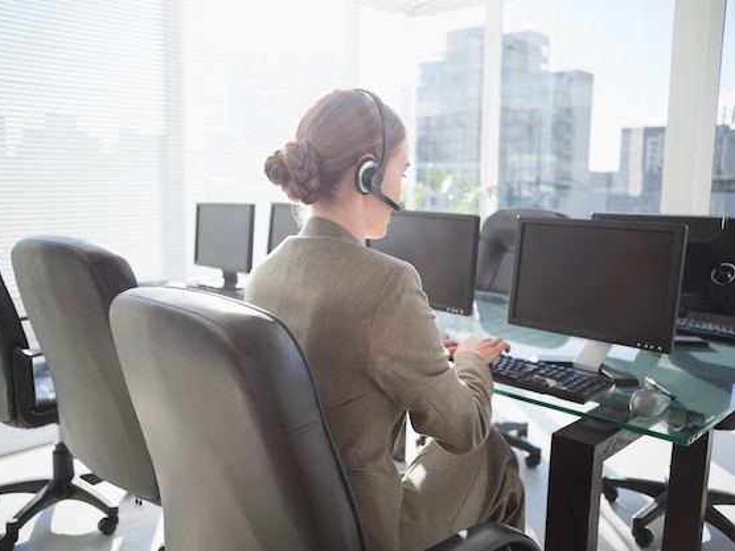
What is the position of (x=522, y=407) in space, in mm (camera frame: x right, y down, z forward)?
(879, 748, 4003)

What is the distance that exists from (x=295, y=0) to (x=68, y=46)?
1782 millimetres

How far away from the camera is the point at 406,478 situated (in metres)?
1.64

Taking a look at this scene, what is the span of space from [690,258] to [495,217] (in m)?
1.17

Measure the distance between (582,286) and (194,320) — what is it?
1.44 meters

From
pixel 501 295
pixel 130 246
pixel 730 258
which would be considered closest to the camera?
pixel 730 258

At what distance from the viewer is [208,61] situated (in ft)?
15.0

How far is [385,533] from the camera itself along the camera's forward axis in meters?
1.31

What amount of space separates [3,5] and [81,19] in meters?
0.40

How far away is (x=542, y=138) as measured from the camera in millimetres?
5320

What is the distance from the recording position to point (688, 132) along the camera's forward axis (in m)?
4.38

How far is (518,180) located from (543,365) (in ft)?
12.0

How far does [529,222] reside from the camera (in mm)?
2243

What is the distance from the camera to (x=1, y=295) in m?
2.28

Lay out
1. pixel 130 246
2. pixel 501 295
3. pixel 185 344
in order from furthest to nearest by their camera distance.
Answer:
pixel 130 246, pixel 501 295, pixel 185 344

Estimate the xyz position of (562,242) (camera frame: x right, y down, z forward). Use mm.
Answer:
(596, -101, 2162)

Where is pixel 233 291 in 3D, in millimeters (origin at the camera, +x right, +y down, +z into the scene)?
(-676, 80, 3553)

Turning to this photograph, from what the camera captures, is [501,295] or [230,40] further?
[230,40]

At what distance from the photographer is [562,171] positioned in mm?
5207

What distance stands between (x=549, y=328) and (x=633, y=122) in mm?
3094

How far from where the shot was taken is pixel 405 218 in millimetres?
2796

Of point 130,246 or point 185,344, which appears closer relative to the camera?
point 185,344

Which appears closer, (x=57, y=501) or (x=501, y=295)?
(x=57, y=501)
